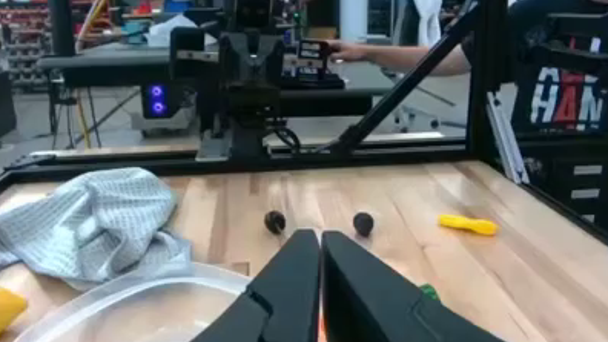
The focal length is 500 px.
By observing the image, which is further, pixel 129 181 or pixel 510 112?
pixel 510 112

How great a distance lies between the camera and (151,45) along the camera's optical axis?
125.9 cm

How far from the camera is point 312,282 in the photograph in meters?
0.079

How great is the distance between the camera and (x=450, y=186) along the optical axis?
0.711 m

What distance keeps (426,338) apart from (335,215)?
56.4 cm

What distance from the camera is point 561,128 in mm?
846

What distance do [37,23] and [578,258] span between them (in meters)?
4.942

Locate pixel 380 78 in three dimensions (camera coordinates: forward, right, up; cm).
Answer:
(122.0, 18.2, 22.4)

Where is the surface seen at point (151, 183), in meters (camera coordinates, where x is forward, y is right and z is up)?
(0.641, -0.201, -0.016)

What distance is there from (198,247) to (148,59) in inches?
26.20

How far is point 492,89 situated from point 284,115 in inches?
17.25

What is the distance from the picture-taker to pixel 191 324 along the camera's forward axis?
0.405 m

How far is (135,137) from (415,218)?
3.029m

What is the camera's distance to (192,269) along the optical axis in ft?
1.581

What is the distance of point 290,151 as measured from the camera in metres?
0.824

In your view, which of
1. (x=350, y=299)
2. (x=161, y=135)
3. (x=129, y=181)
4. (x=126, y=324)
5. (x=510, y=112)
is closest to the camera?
(x=350, y=299)

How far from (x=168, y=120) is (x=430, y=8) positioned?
1.982 meters

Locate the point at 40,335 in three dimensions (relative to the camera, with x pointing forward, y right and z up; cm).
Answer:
(37.6, -20.6, -12.8)

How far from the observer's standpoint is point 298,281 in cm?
7.9

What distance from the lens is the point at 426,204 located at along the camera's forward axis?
25.73 inches

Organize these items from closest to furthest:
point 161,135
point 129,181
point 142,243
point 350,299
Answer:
1. point 350,299
2. point 142,243
3. point 129,181
4. point 161,135

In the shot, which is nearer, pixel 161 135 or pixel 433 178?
pixel 433 178

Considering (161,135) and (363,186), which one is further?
(161,135)
